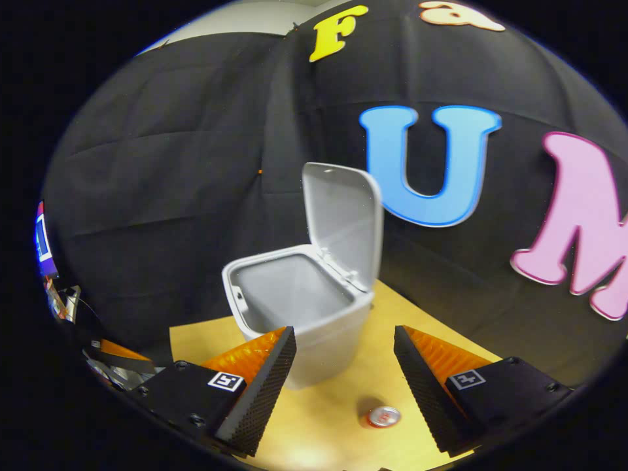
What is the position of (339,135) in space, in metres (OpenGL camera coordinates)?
(0.072, 0.373, -0.610)

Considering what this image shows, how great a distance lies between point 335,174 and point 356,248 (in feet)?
0.44

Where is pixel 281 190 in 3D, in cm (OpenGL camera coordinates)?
(-13.6, 21.2, -84.3)

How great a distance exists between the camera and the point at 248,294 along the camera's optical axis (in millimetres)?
419

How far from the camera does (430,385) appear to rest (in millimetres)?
62

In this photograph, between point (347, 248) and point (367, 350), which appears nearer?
point (347, 248)

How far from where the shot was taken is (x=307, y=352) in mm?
281

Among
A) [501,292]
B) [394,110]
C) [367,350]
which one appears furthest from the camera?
[367,350]

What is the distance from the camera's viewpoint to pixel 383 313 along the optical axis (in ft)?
2.02

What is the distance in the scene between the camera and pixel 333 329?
0.28m

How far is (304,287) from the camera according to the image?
477 millimetres

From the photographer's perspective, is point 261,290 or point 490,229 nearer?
point 490,229

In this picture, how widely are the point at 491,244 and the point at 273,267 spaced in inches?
18.33

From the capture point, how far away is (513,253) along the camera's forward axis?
26.9cm

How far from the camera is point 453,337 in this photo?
442 mm

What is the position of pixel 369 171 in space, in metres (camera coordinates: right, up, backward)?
(0.153, 0.210, -0.558)

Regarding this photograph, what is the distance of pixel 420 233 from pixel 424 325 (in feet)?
1.10

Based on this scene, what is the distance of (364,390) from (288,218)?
77.7 cm

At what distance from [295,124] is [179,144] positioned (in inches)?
18.90

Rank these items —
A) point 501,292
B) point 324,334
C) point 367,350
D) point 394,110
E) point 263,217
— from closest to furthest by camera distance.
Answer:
1. point 324,334
2. point 501,292
3. point 394,110
4. point 367,350
5. point 263,217

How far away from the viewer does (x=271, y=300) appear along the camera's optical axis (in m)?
0.47

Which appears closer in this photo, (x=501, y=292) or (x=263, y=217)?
(x=501, y=292)

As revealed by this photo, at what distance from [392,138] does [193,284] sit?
1.03m
